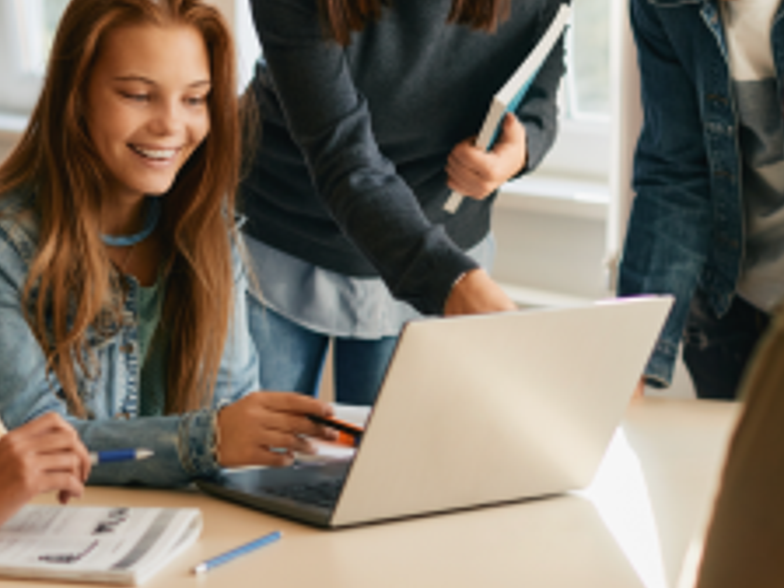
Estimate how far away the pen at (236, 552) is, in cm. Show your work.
Opposite edges: (192, 572), (281, 533)
Physical size across the line of sight ≈ 8.2 cm
Size in the image = √((281 - 192)² + (572 - 533)²) = 97 px
Focal length ≈ 1600 px
Depth = focal length · physical size / size in the image = 1600 · 8.2 / 97 = 135.3 cm
